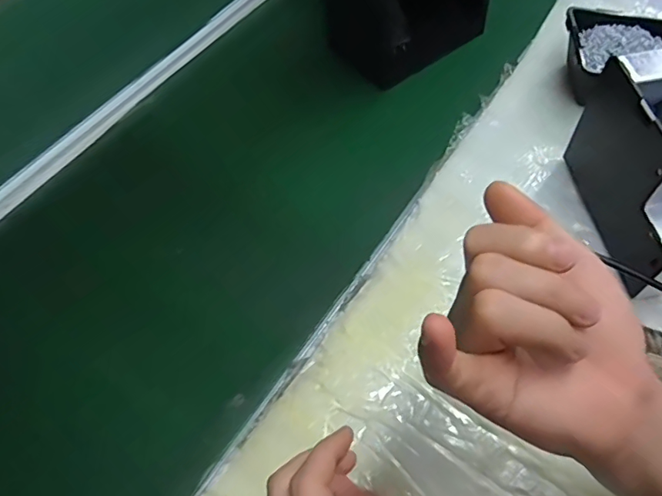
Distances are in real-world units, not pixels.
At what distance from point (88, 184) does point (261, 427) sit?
517mm

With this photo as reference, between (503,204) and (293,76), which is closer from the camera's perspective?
(503,204)

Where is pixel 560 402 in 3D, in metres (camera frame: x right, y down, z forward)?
(0.096, 0.064, 0.198)

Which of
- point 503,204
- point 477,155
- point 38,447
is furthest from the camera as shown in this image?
point 38,447

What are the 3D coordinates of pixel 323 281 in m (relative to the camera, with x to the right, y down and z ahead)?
(-0.011, 0.060, 0.855)

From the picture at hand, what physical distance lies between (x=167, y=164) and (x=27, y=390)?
1.245ft

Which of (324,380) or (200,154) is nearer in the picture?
(324,380)

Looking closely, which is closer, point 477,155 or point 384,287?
point 384,287

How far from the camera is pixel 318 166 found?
840mm

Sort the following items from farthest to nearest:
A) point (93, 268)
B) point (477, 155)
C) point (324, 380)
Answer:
point (93, 268) > point (477, 155) > point (324, 380)

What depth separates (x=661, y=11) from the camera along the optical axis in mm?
684

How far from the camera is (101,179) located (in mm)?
773

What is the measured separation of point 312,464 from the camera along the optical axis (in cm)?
24.9

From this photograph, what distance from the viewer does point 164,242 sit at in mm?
808

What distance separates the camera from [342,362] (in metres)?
0.449

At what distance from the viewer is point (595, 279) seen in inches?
8.75

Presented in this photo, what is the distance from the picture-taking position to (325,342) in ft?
1.513

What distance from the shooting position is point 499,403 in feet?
0.643

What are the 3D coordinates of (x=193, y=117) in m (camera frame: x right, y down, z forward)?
(-0.218, -0.208, 0.802)

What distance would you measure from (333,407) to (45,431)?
0.443 meters

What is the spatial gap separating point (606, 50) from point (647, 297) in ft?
0.969

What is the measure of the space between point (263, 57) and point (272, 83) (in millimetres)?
41

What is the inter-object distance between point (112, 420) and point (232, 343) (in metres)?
0.203
